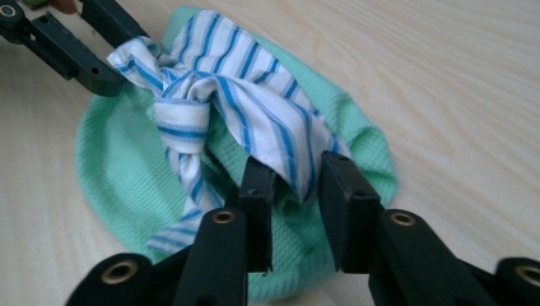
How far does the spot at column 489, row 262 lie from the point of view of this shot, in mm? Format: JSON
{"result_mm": 119}
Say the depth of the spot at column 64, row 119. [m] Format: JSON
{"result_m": 0.186}
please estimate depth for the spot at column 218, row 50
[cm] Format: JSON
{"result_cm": 15.3}
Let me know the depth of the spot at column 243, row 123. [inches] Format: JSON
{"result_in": 3.8}
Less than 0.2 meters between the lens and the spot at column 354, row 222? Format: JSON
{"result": true}
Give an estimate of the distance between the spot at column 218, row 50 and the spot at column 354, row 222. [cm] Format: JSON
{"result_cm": 12.1}
